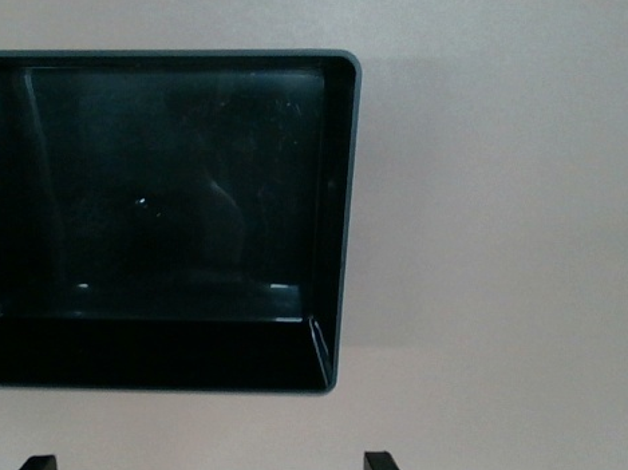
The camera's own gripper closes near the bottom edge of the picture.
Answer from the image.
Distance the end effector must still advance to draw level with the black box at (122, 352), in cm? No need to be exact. 28 cm
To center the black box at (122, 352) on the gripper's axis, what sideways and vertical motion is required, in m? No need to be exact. Left by 0.09 m, down by 0.04 m
